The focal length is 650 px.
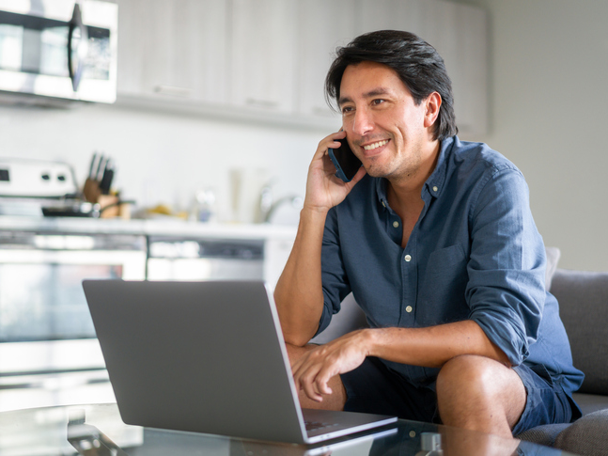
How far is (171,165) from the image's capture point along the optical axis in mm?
3665

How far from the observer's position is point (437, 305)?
1.40 metres

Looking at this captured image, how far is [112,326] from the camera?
0.98 metres

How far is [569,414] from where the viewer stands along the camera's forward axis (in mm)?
1399

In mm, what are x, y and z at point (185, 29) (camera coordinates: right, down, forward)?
(-616, -1031, 3360)

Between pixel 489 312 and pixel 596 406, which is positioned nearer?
pixel 489 312

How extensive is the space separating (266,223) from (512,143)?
175 cm

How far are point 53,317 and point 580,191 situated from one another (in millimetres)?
2986

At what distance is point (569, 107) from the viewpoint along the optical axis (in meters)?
3.93

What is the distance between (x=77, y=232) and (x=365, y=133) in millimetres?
1669

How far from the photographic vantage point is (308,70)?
149 inches

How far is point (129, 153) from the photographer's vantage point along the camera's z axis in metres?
3.53

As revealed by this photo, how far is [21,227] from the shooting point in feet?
8.59

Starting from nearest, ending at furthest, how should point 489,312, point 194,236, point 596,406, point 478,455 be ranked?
point 478,455 < point 489,312 < point 596,406 < point 194,236

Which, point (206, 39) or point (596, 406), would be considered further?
point (206, 39)

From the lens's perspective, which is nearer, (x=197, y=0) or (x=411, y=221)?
(x=411, y=221)

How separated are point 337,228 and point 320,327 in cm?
26

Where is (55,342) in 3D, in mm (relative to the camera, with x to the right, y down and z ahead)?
(-1026, 474, 2673)

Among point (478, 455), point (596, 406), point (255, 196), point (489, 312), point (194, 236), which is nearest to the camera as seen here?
point (478, 455)

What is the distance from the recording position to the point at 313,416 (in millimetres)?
1035

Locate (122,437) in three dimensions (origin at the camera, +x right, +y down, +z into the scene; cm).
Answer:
(-27, 32, 98)

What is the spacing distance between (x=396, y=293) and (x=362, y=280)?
96 mm

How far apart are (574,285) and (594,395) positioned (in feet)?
1.02
